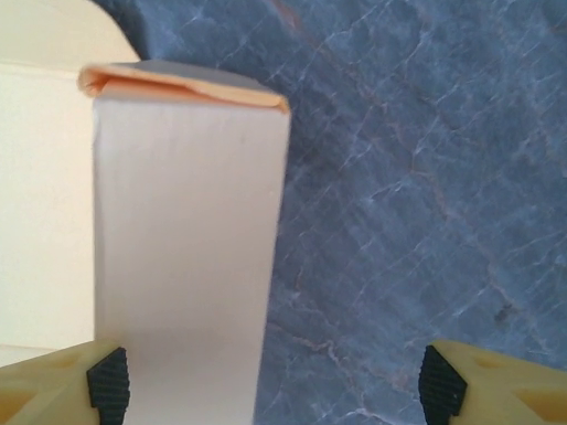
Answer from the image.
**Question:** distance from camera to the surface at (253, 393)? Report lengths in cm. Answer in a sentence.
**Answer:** From the viewpoint of this photo, the surface at (253, 393) is 11.1 centimeters away.

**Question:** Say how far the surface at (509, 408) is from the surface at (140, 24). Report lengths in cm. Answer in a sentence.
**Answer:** Going straight from the surface at (509, 408) to the surface at (140, 24) covers 17.7 centimeters.

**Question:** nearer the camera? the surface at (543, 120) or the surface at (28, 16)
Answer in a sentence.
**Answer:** Of the surface at (543, 120) and the surface at (28, 16), the camera is closer to the surface at (28, 16).

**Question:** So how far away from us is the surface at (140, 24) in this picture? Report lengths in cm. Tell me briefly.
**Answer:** The scene depth at the surface at (140, 24) is 17.3 centimeters.

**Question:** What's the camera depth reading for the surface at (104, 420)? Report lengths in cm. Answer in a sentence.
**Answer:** The distance from the camera to the surface at (104, 420) is 8.3 centimeters.

